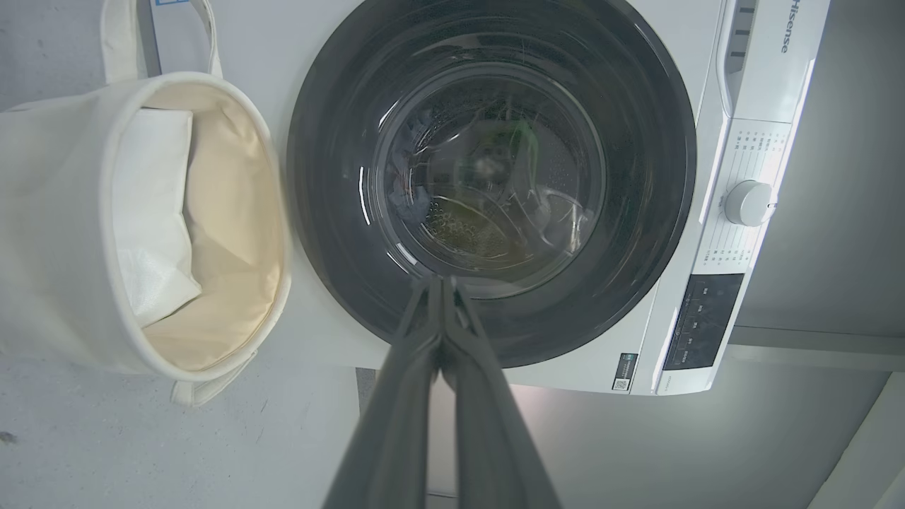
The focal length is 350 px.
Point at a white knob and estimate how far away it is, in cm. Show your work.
Pixel: (747, 203)
Edges: (741, 224), (752, 180)
Apparent span = √((752 − 741)² + (224 − 180)²) = 45 px
Real span ≈ 5.7 cm
Depth = focal length × real span ÷ apparent span = 350 × 5.7 ÷ 45 = 44.3 cm
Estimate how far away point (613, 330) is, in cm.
50.1
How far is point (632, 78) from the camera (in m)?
0.36
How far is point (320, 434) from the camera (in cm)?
111.6
